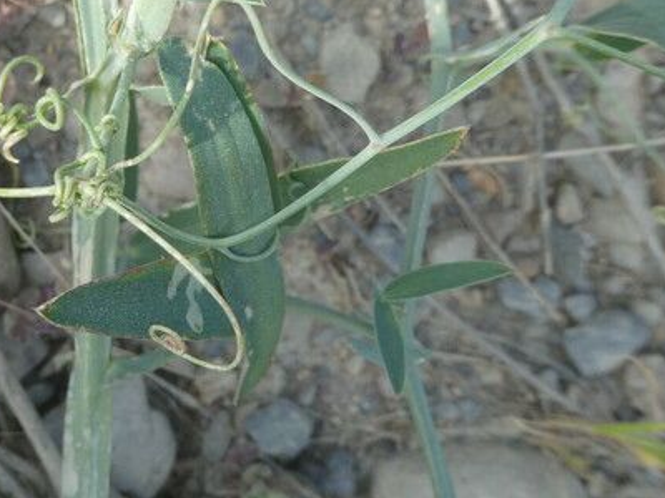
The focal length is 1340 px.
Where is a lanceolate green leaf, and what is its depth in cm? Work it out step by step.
Position in the image: (231, 196)
Edges: (178, 40), (261, 375)
Size in pixels = √((261 − 178)² + (375 − 40)²) = 345 px
Actual size ≈ 5.6 cm
Distance = focal length × actual size / size in pixels = 1340 × 5.6 / 345 = 21.8 cm
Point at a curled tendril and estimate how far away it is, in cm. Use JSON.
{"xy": [0, 115], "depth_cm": 20.7}
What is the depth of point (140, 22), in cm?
20.0
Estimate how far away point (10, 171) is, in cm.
28.6
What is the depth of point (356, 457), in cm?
30.0
